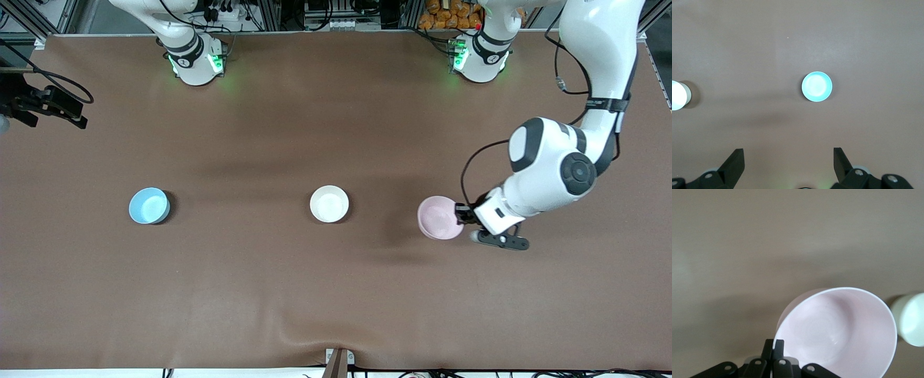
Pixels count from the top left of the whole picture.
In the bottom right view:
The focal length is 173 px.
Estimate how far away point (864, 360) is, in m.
0.173
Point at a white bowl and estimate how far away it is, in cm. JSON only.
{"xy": [913, 325], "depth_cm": 37.2}
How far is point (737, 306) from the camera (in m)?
0.328
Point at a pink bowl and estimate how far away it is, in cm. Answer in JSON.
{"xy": [841, 338], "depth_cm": 19.4}
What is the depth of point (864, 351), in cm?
17.7
